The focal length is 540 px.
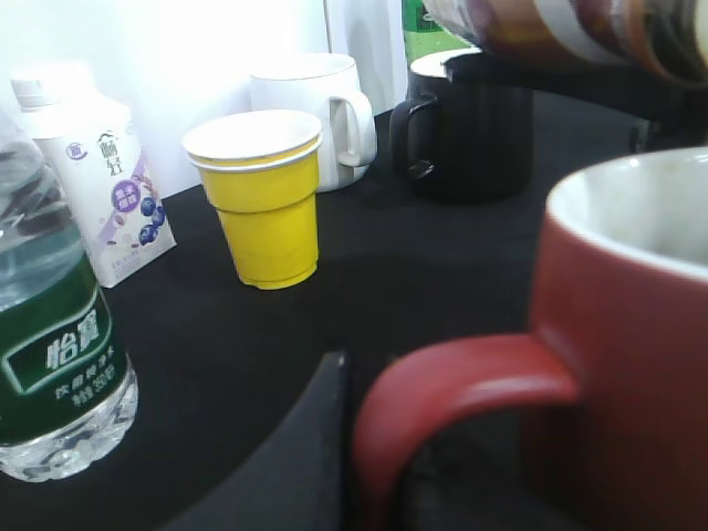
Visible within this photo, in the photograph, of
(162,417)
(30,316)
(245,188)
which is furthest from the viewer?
(245,188)

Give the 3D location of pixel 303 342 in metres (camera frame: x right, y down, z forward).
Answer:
(-0.024, 0.046, 0.261)

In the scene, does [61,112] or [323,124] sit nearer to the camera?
[61,112]

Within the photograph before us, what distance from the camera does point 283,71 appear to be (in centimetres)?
45.4

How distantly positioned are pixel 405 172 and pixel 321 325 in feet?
0.478

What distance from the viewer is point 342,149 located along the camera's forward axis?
408 mm

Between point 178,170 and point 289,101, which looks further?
point 178,170

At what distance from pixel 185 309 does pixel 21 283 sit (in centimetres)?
12.5

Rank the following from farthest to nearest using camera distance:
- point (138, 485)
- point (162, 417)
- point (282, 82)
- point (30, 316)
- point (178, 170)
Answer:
point (178, 170), point (282, 82), point (162, 417), point (138, 485), point (30, 316)

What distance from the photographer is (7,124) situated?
0.173 meters

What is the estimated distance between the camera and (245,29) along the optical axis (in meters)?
0.458

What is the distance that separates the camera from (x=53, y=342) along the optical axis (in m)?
0.183

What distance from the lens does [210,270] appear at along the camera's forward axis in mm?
328

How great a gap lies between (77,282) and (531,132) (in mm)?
312

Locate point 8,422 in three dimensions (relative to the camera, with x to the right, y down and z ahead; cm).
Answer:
(-11.6, 5.9, 18.5)

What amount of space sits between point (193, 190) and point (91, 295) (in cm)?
25.9

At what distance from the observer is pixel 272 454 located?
7.1 centimetres

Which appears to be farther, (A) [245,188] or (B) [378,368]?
(A) [245,188]

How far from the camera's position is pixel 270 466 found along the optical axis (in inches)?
2.67

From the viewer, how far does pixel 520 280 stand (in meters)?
0.290

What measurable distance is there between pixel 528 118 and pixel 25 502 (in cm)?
34.8

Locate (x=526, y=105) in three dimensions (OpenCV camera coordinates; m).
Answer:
(0.116, -0.096, 0.370)

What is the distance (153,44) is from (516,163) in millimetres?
277
